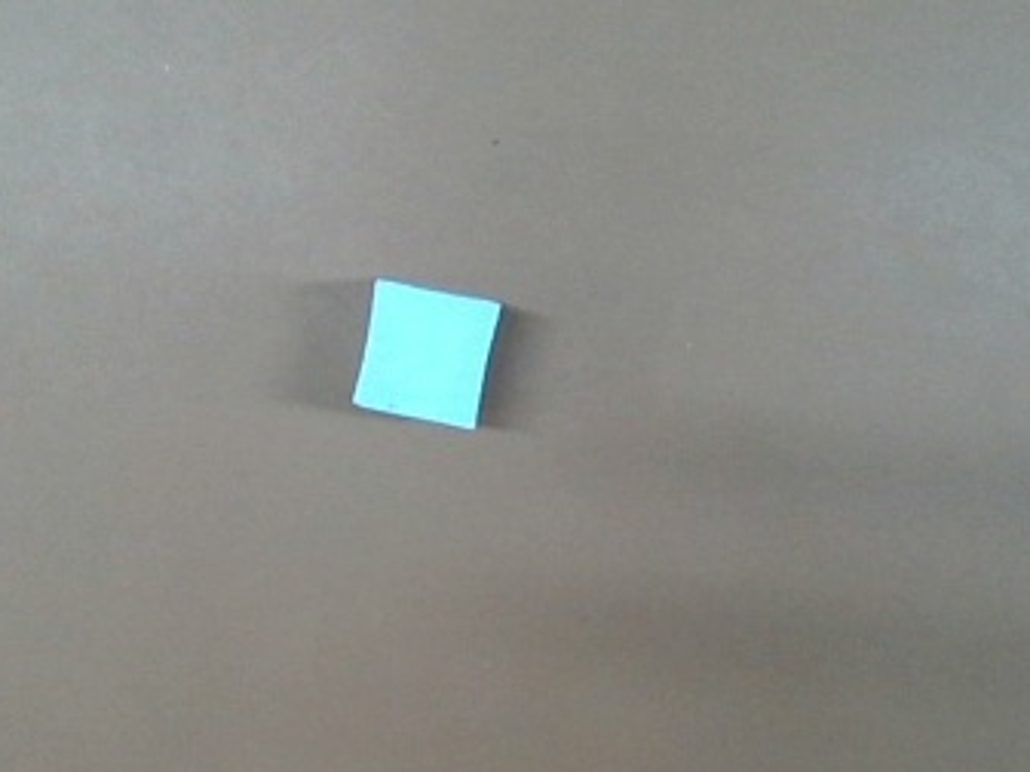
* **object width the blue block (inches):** 2.2
